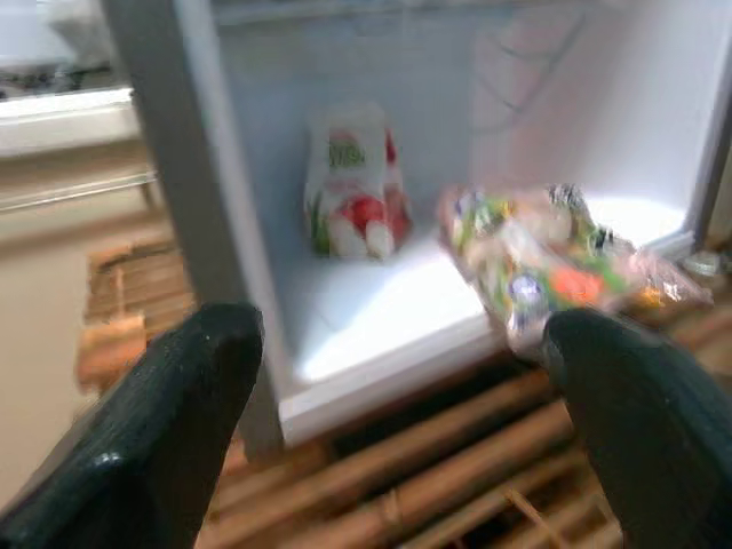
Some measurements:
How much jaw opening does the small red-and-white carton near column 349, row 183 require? The small red-and-white carton near column 349, row 183: about 0.077 metres.
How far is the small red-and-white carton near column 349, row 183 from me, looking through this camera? It's roughly 0.356 metres from the lens.
